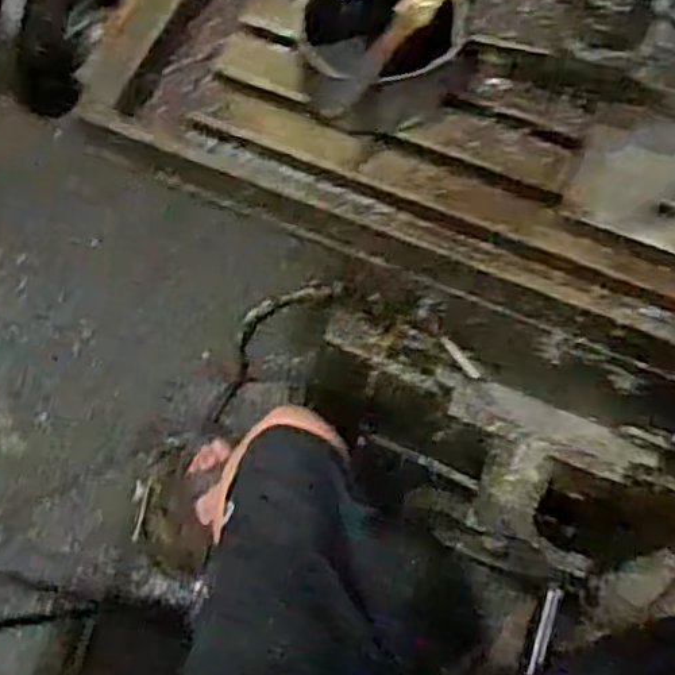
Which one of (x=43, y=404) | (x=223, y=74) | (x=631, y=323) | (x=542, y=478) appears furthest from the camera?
(x=43, y=404)

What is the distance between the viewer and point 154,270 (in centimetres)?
146.4

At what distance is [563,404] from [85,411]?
0.969 m

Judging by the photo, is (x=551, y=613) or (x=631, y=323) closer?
(x=631, y=323)

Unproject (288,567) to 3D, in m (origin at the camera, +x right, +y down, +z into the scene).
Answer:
(-0.040, 0.187, 0.648)

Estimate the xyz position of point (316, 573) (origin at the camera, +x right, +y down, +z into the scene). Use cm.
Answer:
(-1.7, 19.1, 64.6)

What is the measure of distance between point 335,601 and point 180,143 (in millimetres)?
372

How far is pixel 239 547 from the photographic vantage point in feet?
2.171

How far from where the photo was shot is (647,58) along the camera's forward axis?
556 mm

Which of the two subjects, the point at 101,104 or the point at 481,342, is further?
the point at 481,342

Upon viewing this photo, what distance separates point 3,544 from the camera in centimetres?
128.1

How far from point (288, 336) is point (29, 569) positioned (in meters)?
0.587

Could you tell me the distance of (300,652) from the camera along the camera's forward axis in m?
0.614

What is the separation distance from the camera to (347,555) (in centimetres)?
65.9

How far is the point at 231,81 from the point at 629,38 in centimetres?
27.9

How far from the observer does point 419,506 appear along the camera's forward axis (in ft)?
2.254

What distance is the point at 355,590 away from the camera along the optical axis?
2.132 ft

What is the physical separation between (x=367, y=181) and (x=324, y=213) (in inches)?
1.54

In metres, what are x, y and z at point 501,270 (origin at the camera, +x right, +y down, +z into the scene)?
(0.111, -0.045, 0.558)

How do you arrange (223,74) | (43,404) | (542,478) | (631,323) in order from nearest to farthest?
(631,323) → (223,74) → (542,478) → (43,404)

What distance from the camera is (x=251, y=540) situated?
66.1cm

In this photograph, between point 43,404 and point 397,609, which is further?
point 43,404

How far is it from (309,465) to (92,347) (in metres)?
0.838
